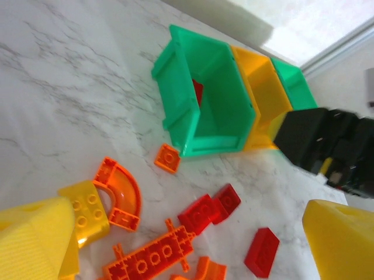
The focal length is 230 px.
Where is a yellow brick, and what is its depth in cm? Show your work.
Position in the image: (88, 210)
Endpoints: (75, 184), (95, 240)
Size in pixels = √((95 − 75)² + (240 − 184)²) = 59 px
Physical size ≈ 6.0 cm
Depth = focal length × physical size ÷ size in pixels = 230 × 6.0 ÷ 59 = 23.4 cm
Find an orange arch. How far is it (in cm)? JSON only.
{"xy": [120, 189], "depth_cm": 25.8}
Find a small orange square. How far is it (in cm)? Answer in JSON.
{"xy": [168, 158], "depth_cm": 31.4}
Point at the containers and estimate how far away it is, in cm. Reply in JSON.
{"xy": [228, 111], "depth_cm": 38.6}
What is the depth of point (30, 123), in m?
0.24
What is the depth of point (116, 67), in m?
0.34
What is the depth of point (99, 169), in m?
0.25
